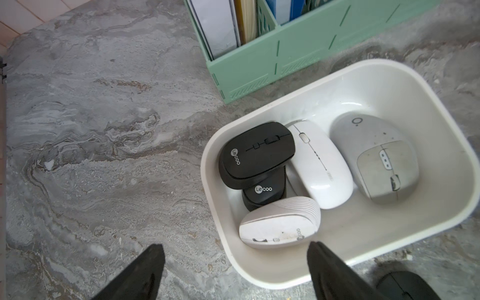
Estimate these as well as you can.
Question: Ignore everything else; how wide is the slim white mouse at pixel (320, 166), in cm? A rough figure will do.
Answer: 6 centimetres wide.

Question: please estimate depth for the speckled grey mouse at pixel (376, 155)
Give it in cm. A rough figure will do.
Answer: Depth: 18 centimetres.

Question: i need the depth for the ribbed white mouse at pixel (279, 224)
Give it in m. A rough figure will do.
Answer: Close to 0.18 metres.

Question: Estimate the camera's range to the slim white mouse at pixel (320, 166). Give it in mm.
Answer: I'd say 197 millimetres.

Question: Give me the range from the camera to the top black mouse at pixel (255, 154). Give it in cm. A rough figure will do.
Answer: It's 19 centimetres away.

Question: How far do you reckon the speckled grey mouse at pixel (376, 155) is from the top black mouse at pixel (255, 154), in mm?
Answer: Around 131 millimetres.

